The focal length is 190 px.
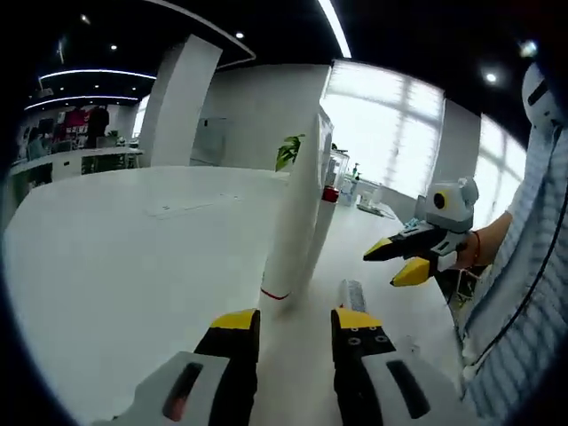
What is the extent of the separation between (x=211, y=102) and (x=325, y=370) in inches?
154.42

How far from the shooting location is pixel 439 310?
8.85 inches

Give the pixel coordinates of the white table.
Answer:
[123,248]

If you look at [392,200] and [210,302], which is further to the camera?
[392,200]

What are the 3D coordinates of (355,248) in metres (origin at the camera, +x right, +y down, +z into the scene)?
(0.141, 0.055, 0.398)

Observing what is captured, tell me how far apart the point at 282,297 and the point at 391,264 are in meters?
0.31

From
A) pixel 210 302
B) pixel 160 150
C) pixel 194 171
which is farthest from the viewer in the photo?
pixel 160 150

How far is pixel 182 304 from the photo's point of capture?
0.476 feet

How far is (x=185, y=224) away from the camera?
292 mm

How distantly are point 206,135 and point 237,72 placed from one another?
1367 millimetres

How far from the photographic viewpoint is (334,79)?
2.05 m

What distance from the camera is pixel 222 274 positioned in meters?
0.21

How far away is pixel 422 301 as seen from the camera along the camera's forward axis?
246mm

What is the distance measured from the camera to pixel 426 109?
5.446ft

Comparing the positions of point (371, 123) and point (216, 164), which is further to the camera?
point (216, 164)

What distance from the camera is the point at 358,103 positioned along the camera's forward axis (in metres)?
2.03

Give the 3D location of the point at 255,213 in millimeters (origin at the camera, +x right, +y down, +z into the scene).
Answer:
(-88, -26, 443)

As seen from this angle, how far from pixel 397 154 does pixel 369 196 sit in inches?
54.42
